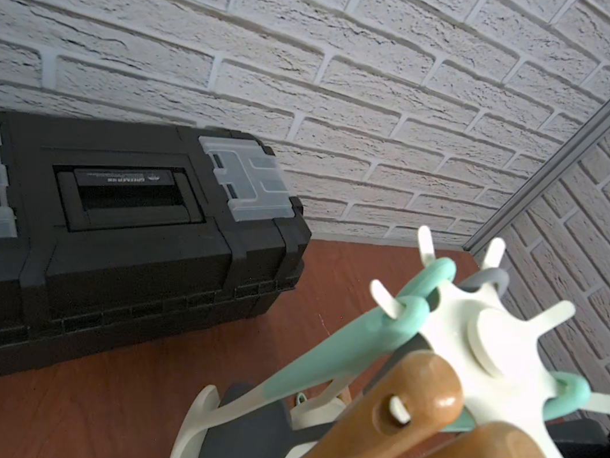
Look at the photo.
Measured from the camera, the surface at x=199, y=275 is 42.5 centimeters away.
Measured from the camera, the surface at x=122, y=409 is 43.6 centimeters away.
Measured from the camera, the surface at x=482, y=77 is 62.3 centimeters away.
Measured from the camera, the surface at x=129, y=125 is 46.5 centimeters away.
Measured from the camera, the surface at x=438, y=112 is 65.4 centimeters away.
